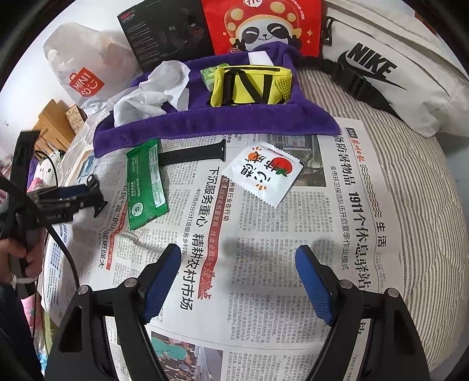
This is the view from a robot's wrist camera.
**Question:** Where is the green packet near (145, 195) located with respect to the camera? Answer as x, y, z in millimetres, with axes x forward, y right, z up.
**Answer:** 192, -109, 5

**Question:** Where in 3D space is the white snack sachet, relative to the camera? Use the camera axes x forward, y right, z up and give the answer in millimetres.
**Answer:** 175, 28, 28

